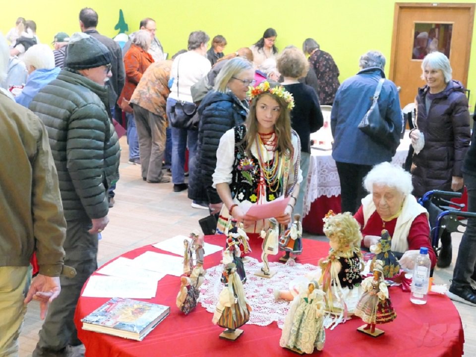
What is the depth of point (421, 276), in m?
2.234
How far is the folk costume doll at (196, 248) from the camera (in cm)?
236.1
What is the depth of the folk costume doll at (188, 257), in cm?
230.9
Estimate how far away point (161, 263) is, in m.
2.545
